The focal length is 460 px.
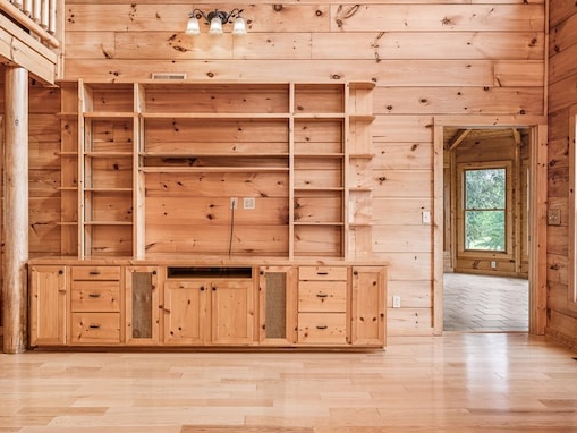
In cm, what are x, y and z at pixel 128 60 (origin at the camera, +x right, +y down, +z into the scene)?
(-157, -153, 445)

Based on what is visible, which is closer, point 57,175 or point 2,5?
point 2,5

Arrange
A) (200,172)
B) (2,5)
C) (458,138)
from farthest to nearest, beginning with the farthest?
(458,138) → (200,172) → (2,5)

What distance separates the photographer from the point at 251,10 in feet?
14.7

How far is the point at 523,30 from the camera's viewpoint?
15.0 ft

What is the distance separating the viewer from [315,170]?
4438 mm

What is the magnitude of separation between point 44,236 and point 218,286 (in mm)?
1930

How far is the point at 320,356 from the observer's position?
3.86 m

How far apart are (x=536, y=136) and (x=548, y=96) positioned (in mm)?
394

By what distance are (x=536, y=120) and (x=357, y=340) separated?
2794mm

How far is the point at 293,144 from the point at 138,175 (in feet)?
4.75

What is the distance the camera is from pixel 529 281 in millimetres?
4722

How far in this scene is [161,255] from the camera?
423 cm

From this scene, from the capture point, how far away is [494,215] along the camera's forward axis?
8973 millimetres

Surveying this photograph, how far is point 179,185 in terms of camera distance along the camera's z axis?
441cm

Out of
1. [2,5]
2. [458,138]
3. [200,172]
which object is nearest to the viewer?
[2,5]

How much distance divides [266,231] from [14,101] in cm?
250

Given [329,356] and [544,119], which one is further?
[544,119]

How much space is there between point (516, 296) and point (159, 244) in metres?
5.10

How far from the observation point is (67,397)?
9.56 ft

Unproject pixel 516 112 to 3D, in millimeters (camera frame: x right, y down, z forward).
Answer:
(2240, -1021, 4580)

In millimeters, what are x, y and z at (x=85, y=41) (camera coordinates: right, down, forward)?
(-1994, -1721, 4437)
